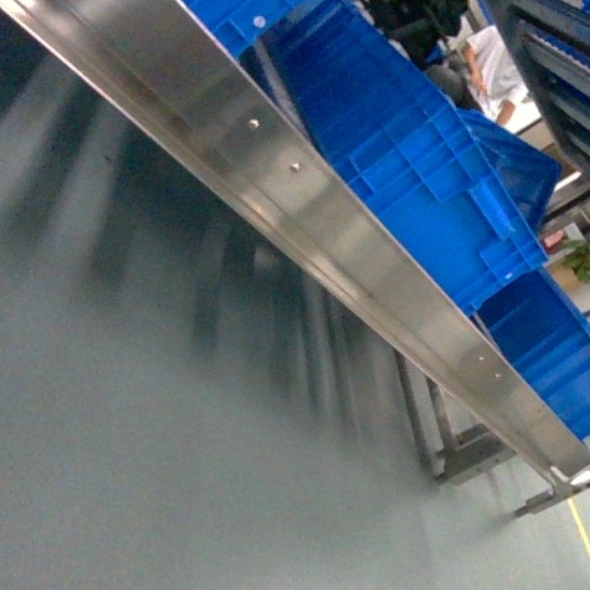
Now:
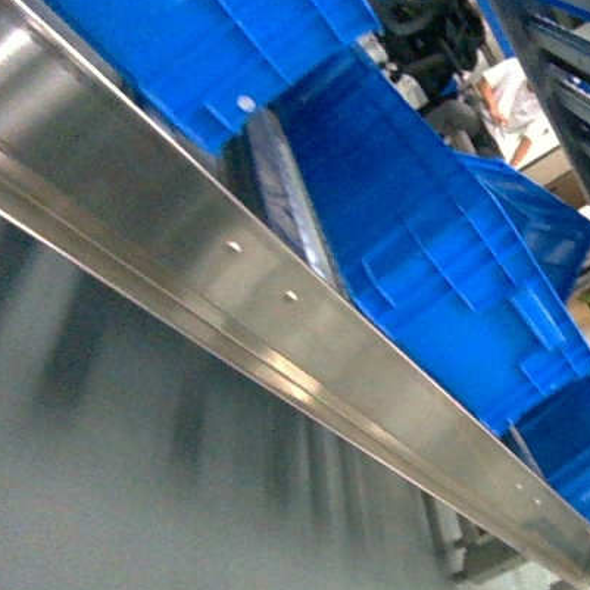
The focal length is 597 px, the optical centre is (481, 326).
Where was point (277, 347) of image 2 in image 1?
[285, 211]
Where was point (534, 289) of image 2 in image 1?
[487, 184]
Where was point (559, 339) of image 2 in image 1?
[510, 230]
